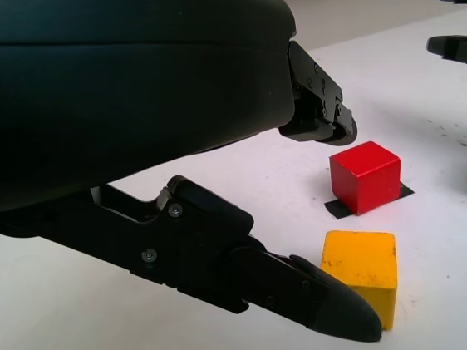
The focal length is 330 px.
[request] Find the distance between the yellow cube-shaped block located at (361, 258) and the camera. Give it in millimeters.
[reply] Depth: 205 mm.
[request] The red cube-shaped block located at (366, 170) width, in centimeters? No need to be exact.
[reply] Looks like 7 cm.
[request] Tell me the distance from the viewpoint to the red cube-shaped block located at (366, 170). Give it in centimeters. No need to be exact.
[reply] 28 cm.
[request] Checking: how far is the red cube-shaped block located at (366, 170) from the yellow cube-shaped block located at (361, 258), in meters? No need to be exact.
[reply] It comes to 0.10 m.
